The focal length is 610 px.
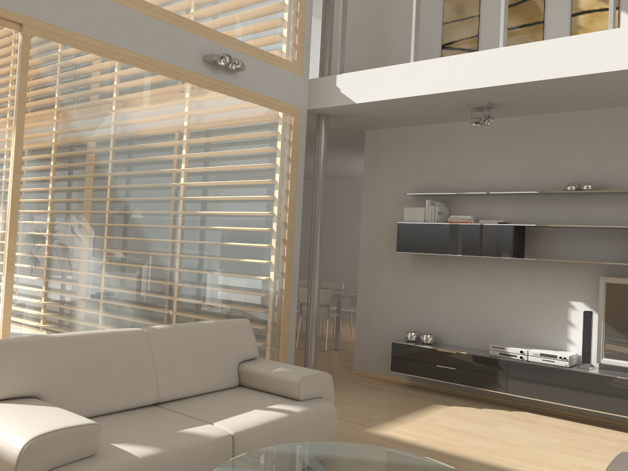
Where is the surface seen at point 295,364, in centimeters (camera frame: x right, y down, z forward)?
(-22, 149, 707)

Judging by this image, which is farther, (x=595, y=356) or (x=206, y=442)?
(x=595, y=356)

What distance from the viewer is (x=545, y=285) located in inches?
217

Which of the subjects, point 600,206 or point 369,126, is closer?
point 600,206

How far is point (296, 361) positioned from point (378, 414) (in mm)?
2269

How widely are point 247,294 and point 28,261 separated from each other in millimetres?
1972

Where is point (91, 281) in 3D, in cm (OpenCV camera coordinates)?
(-152, 32, 417)

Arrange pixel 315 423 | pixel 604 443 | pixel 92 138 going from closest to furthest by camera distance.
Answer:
1. pixel 315 423
2. pixel 92 138
3. pixel 604 443

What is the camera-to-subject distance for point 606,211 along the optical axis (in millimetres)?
5221

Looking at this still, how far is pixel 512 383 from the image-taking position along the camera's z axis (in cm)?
536

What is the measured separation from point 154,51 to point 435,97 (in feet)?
7.69

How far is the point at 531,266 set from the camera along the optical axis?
5602 mm

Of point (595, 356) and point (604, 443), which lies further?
point (595, 356)

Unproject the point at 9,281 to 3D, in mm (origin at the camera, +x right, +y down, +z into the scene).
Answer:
(-1855, 278, 3744)

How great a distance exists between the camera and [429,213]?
5.99 metres

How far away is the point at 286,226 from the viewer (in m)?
5.74

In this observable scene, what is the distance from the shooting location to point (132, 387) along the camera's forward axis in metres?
3.37

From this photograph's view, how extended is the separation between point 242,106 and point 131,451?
327 centimetres

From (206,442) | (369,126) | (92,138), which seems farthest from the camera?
(369,126)

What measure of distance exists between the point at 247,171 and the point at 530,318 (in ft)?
9.52

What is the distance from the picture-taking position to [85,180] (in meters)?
4.12

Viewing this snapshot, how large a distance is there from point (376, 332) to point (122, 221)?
3251mm

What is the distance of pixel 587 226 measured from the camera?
503cm
